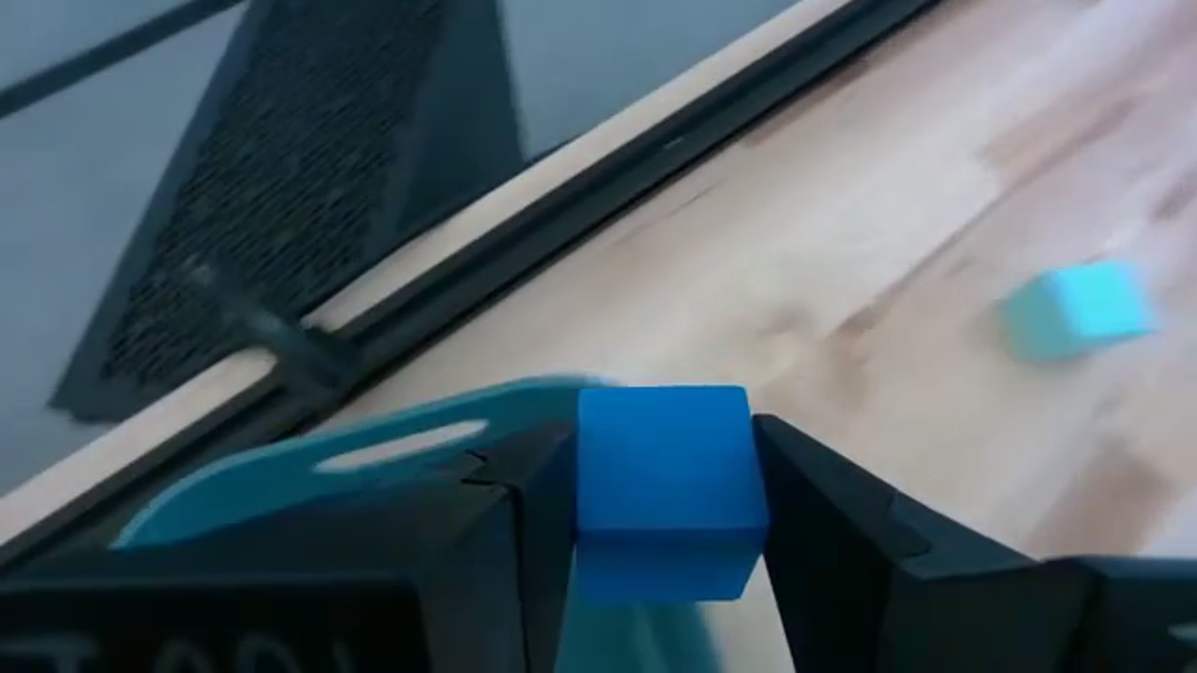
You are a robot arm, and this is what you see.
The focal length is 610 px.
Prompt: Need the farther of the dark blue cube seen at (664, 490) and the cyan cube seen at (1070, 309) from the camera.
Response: cyan cube

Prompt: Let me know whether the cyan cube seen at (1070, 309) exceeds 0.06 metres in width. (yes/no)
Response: No

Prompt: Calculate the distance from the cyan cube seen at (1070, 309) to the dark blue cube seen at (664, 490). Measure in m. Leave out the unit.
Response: 0.215

